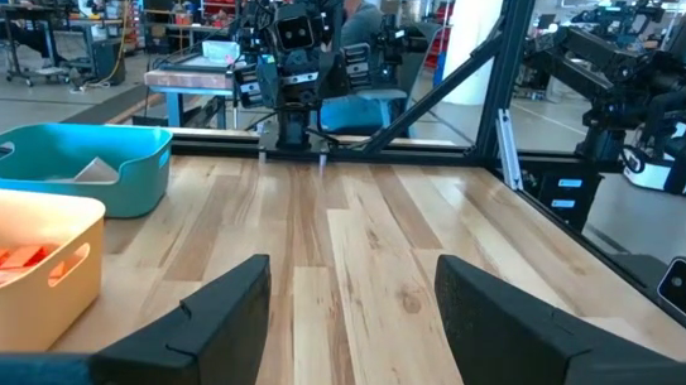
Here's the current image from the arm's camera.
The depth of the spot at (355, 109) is 6.0 feet.
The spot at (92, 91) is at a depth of 14.1 feet.
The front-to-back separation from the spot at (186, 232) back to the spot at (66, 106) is 10.9 feet.
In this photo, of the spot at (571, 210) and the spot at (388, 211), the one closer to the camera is the spot at (388, 211).
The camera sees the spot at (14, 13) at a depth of 13.0 feet.
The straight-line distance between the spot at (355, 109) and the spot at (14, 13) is 13.9 feet.
